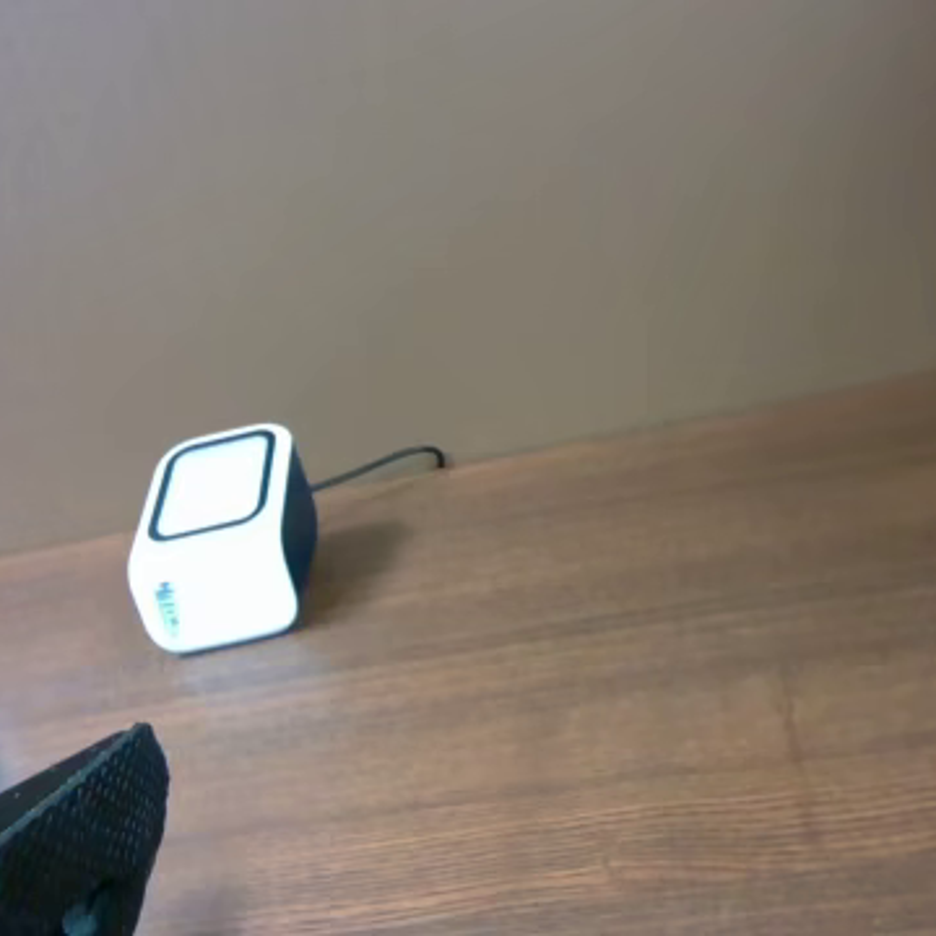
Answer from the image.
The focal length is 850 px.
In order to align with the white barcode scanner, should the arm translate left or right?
Left
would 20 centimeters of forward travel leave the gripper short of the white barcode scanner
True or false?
True
